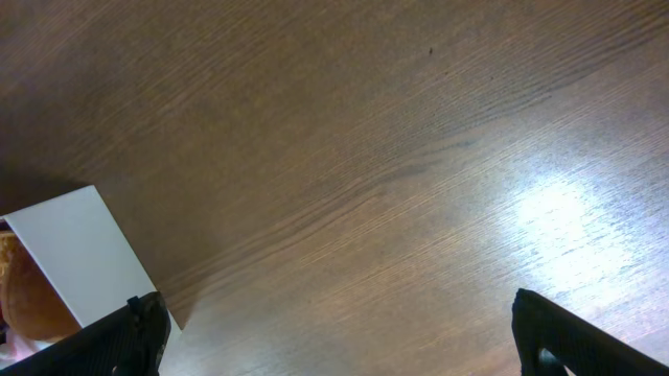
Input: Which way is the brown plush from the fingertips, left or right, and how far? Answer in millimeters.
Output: left: 269 millimetres
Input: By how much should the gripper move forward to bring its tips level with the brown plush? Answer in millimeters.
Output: about 156 millimetres
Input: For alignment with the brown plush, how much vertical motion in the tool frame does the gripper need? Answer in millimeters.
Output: down: 159 millimetres
